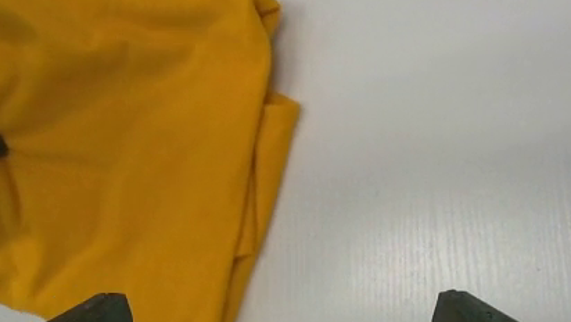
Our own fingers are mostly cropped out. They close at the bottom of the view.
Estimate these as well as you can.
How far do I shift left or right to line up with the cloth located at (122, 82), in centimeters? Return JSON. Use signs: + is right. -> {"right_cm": -11}
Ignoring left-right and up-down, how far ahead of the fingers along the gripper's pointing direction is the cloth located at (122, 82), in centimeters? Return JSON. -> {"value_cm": 22}
